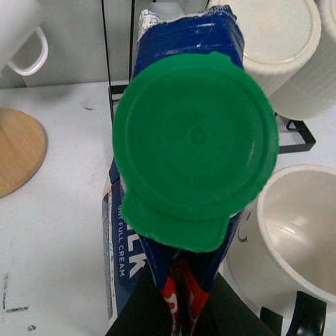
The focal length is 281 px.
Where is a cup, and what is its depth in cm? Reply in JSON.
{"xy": [311, 231], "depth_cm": 23.6}
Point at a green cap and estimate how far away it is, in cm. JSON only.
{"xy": [195, 144], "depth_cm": 5.8}
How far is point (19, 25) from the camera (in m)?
0.207
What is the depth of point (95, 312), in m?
0.212
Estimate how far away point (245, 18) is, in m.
0.170
